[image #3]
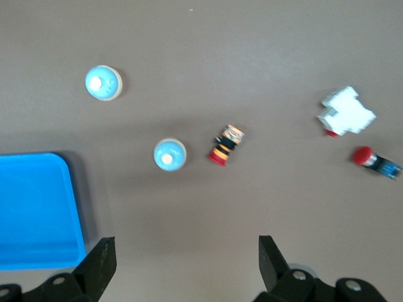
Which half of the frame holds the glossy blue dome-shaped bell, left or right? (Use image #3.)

Left

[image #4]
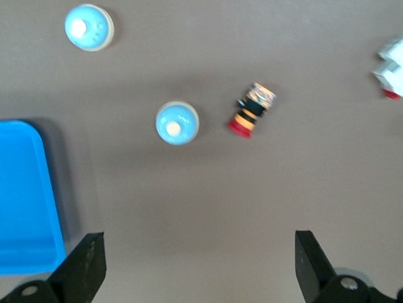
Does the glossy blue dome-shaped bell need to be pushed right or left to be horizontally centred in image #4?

Right

